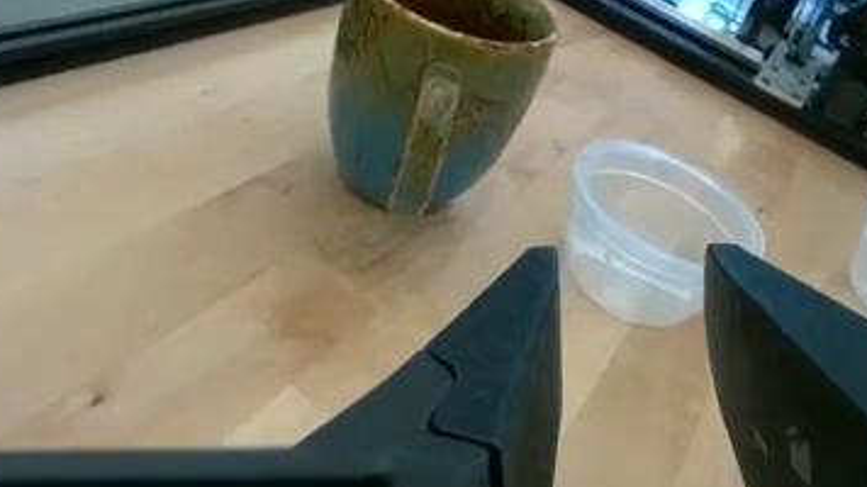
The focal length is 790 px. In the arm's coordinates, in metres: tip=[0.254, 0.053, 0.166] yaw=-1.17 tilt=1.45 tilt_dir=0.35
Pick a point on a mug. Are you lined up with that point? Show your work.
Mug: at (454, 98)
Spot straight below the gripper: below the picture
Gap right in the picture ≈ -0.022 m
Gap up in the picture ≈ 0.199 m
Picture right, in the arm's axes = (cos(yaw), sin(yaw)) = (cos(-1.17), sin(-1.17)) = (0.390, -0.921)
Picture up, in the arm's axes = (-sin(yaw), cos(yaw)) = (0.921, 0.390)
Move = gap right × picture right + gap up × picture up = -0.022 × (0.390, -0.921) + 0.199 × (0.921, 0.390) = (0.175, 0.098) m
New position = tip + move = (0.254, 0.053) + (0.175, 0.098) = (0.429, 0.151) m
Distance to move = √(0.175² + 0.098²) = 0.201 m
Lined up (within 0.02 m)? 0.201 ≥ 0.02, so no
